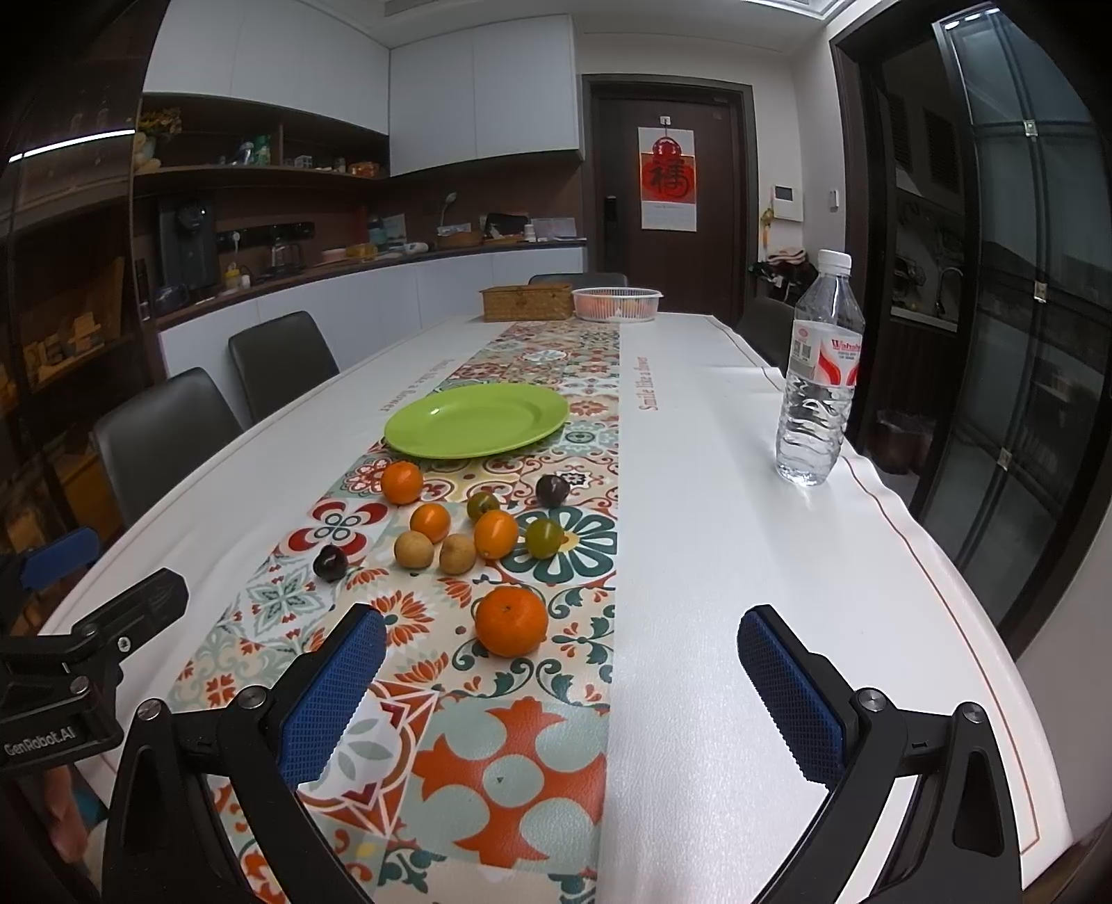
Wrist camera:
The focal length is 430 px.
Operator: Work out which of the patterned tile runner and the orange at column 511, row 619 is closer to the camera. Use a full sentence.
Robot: Between the orange at column 511, row 619 and the patterned tile runner, the nearer to the camera turns out to be the patterned tile runner.
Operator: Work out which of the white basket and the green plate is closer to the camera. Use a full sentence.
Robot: Between the green plate and the white basket, the nearer to the camera turns out to be the green plate.
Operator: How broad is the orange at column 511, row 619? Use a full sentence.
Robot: The breadth of the orange at column 511, row 619 is about 39 mm.
